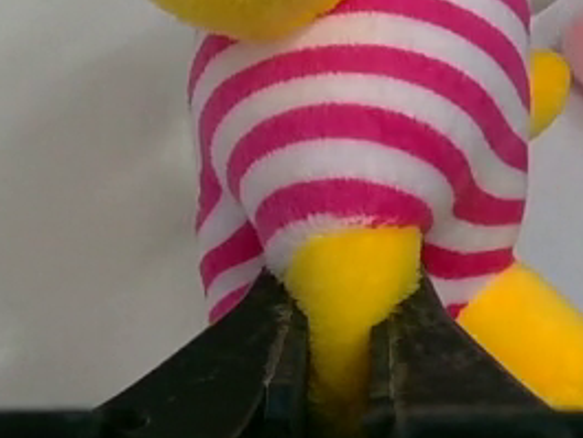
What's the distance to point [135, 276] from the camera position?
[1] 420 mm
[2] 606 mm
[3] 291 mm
3
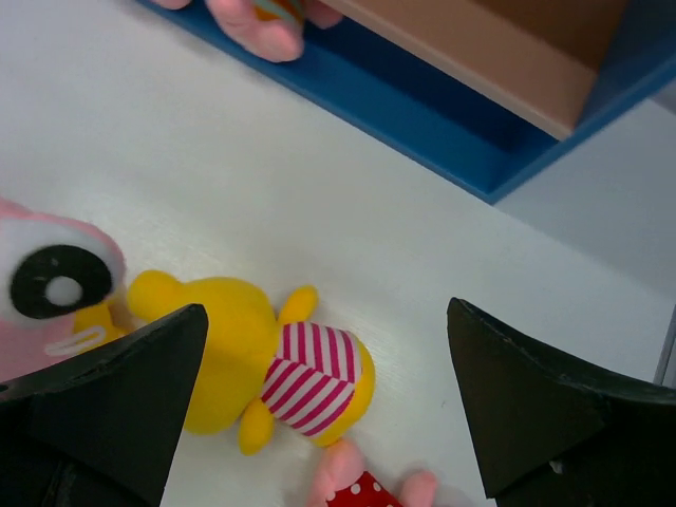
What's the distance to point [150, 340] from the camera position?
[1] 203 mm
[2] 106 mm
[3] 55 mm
2
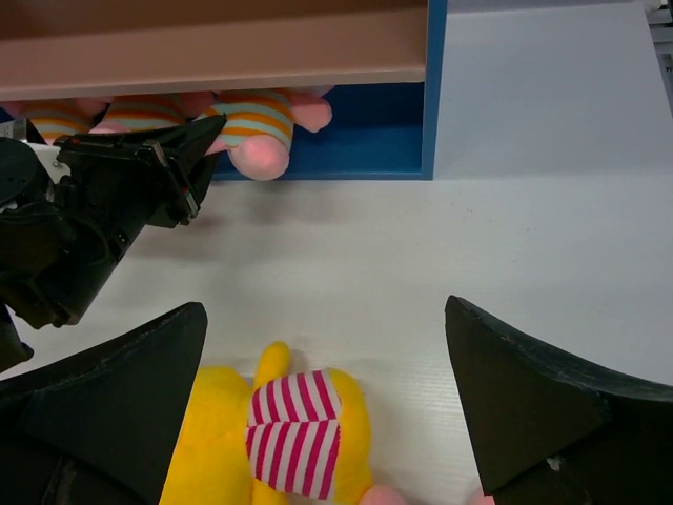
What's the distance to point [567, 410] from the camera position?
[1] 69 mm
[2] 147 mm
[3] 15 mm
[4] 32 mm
1
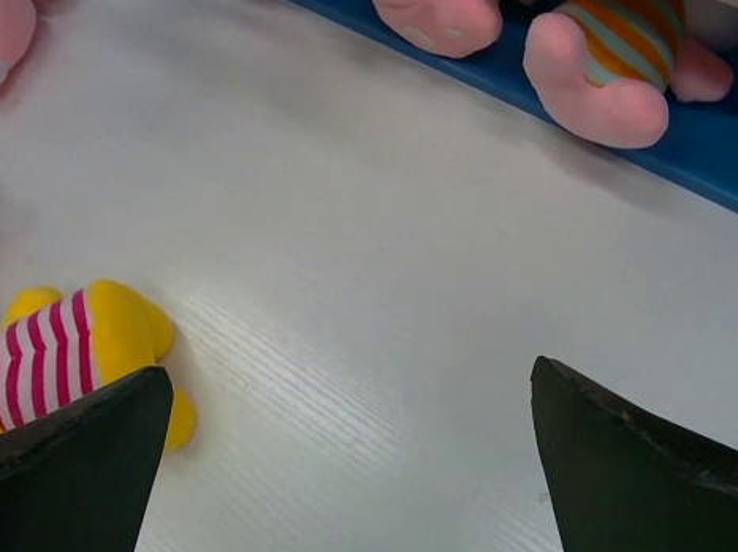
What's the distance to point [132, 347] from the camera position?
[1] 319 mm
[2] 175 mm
1
